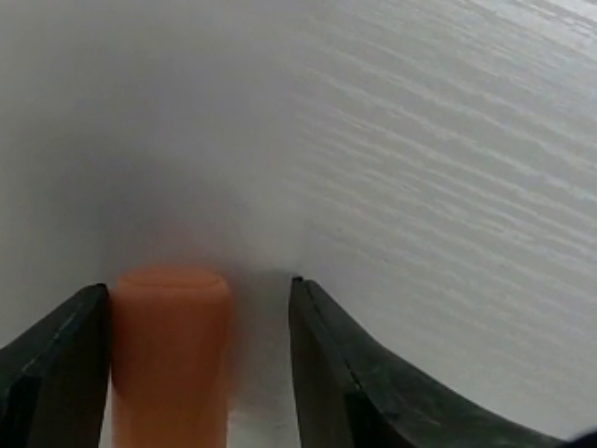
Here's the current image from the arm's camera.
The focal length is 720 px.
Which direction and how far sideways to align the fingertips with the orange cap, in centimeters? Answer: 0.5 centimetres left
